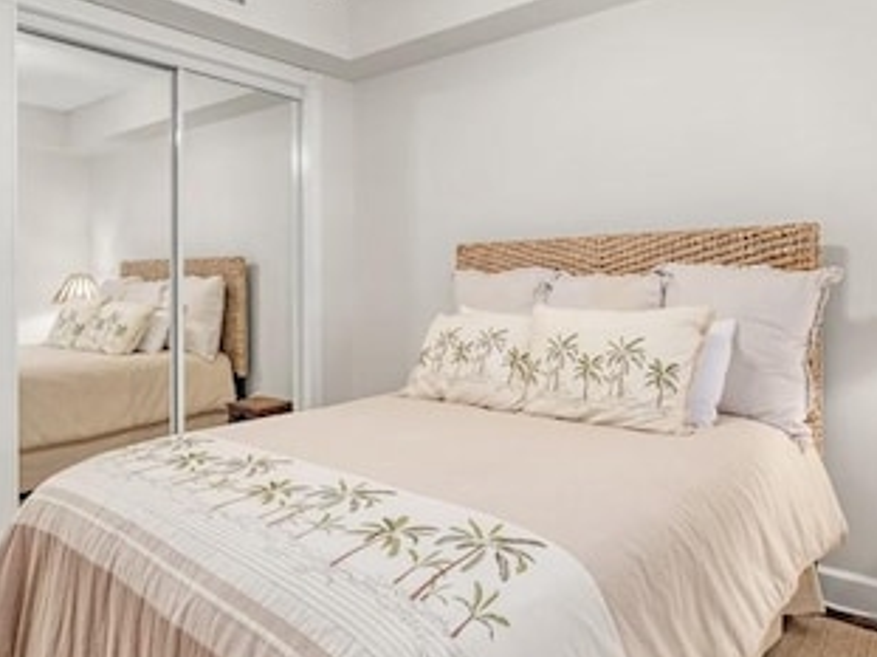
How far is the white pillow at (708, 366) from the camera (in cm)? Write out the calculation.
Edge pixels: (723, 319), (697, 428)
True size: about 35.9 cm
Size in pixels = sqrt((723 - 697)^2 + (428 - 319)^2) = 112 px
Focal length: about 690 px
Depth = focal length * true size / size in pixels = 690 * 35.9 / 112 = 221.2 cm
